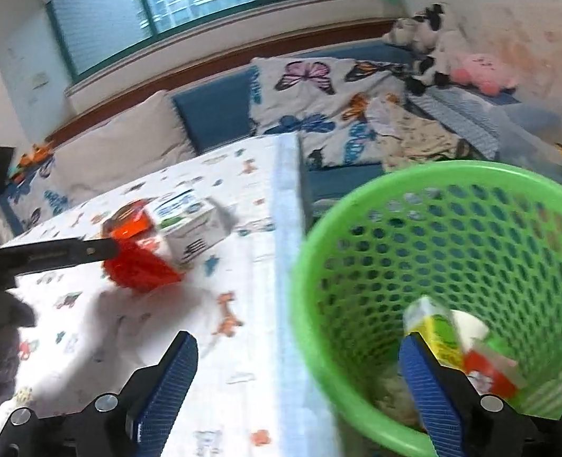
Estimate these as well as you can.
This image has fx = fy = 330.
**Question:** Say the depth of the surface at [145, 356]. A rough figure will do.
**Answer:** 26cm

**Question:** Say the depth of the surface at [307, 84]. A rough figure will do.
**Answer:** 110cm

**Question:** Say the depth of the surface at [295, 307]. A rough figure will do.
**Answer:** 21cm

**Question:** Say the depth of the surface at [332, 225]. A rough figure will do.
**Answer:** 27cm

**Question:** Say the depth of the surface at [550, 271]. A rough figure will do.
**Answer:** 24cm

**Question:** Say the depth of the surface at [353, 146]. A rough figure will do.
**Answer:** 104cm

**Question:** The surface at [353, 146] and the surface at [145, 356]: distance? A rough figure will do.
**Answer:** 94cm

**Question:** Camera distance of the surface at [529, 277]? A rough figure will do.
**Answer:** 27cm

